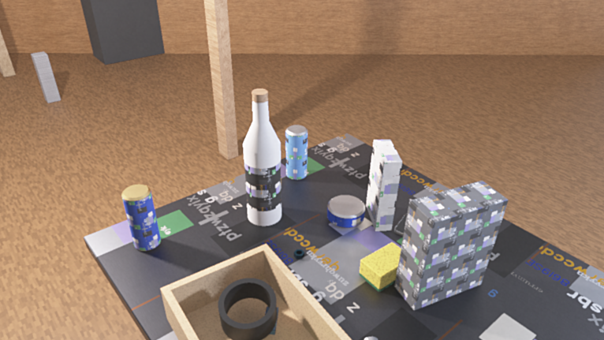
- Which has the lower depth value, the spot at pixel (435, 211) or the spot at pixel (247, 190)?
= spot at pixel (435, 211)
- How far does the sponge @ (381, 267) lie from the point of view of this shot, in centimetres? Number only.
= 85.2
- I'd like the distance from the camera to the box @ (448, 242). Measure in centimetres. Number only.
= 75.1
